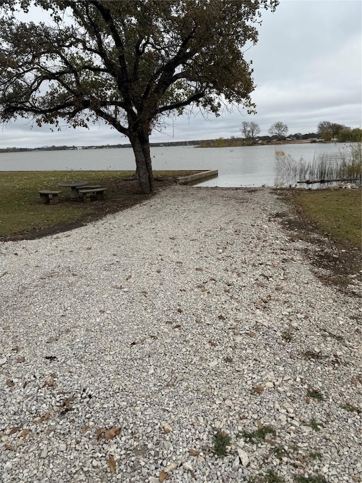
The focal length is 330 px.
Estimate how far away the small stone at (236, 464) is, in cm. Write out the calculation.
Edges: (238, 456), (233, 469)
True span ≈ 9.8 cm
Apparent span = √((238 − 233)² + (469 − 456)²) = 14 px
Depth = focal length × true span ÷ apparent span = 330 × 9.8 ÷ 14 = 231.0 cm
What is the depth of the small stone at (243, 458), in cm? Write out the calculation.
Edges: (240, 448), (246, 466)
True span ≈ 13.3 cm
Apparent span = √((246 − 240)² + (466 − 448)²) = 19 px
Depth = focal length × true span ÷ apparent span = 330 × 13.3 ÷ 19 = 231.0 cm
